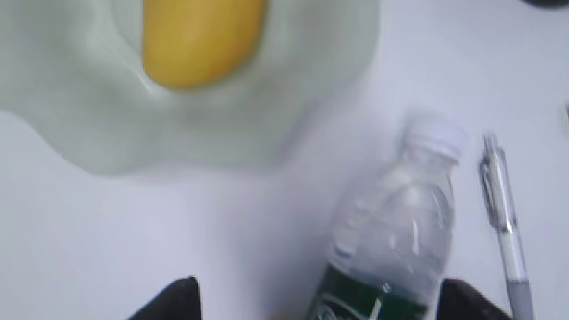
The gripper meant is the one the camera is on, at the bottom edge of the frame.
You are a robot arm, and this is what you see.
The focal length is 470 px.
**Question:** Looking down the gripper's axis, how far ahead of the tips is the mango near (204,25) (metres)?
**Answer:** 0.143

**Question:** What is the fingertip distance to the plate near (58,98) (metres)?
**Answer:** 0.191

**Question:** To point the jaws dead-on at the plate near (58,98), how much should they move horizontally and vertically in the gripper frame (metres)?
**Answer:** left 0.129; up 0.027

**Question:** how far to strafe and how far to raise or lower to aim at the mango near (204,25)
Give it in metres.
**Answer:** left 0.054; up 0.062

